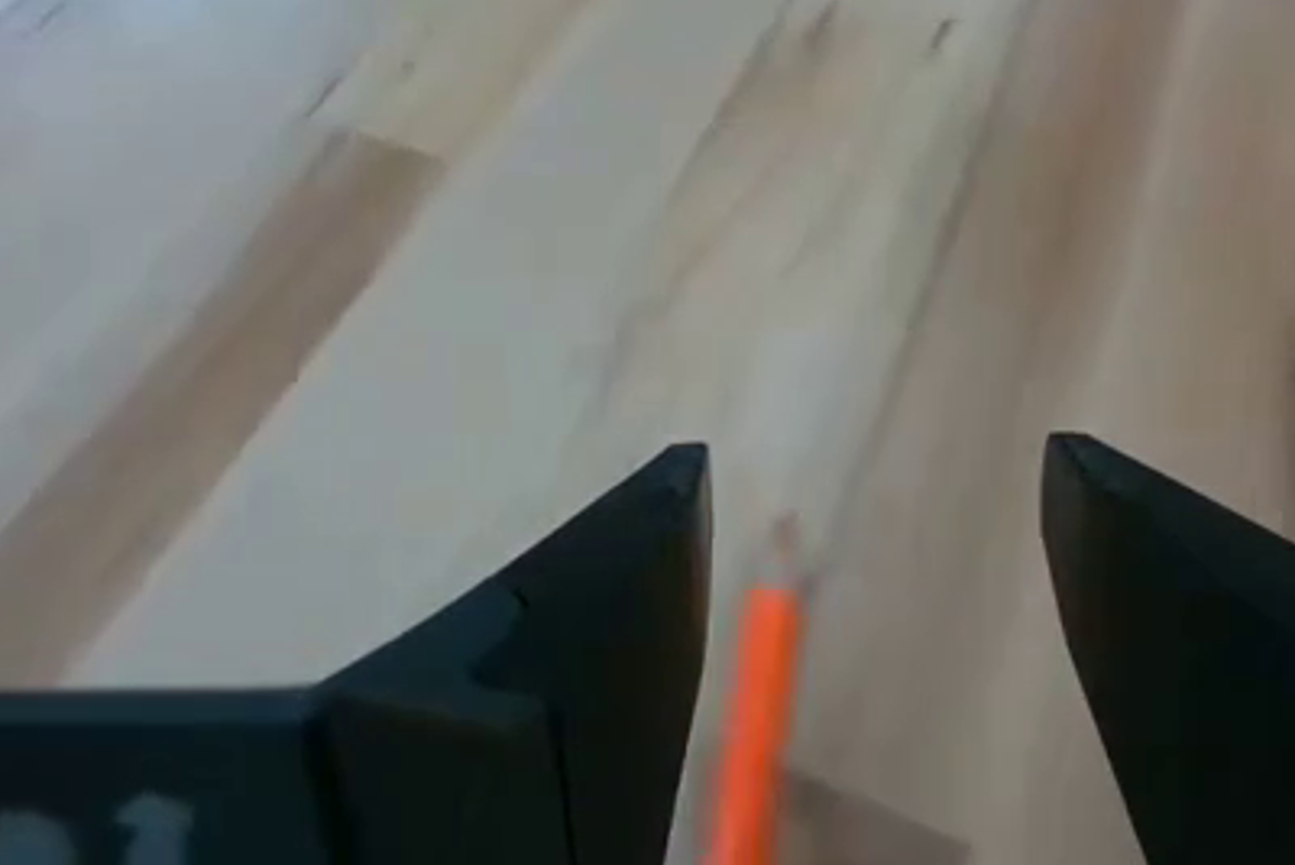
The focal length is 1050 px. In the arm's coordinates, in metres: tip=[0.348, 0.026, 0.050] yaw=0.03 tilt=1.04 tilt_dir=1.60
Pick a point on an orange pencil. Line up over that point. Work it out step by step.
Orange pencil: pixel (768, 652)
Where the gripper would land: (839, 683)
Gap right in the picture ≈ -0.011 m
Gap up in the picture ≈ 0.003 m
Picture right, in the arm's axes = (cos(yaw), sin(yaw)) = (cos(0.03), sin(0.03)) = (1.000, 0.030)
Picture up, in the arm's axes = (-sin(yaw), cos(yaw)) = (-0.030, 1.000)
Move = gap right × picture right + gap up × picture up = -0.011 × (1.000, 0.030) + 0.003 × (-0.030, 1.000) = (-0.011, 0.003) m
Target = tip + move = (0.348, 0.026) + (-0.011, 0.003) = (0.337, 0.029) m
Distance to move = √((-0.011)² + 0.003²) = 0.011 m
Already lined up (within 0.02 m)? 0.011 < 0.02, so yes
